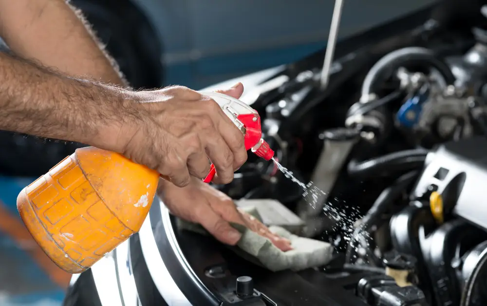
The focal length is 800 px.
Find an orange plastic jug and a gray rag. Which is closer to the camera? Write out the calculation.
Orange plastic jug: pixel (87, 206), depth ≈ 96.4 cm
Gray rag: pixel (270, 251), depth ≈ 108.4 cm
Compare the depths: 96.4 < 108.4
Closer to the camera: orange plastic jug
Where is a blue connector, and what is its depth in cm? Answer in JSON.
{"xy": [412, 109], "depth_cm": 141.8}
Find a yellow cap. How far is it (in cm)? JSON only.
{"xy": [437, 206], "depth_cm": 118.6}
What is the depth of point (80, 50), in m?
1.256
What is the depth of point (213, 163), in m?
1.011
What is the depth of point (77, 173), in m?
0.975
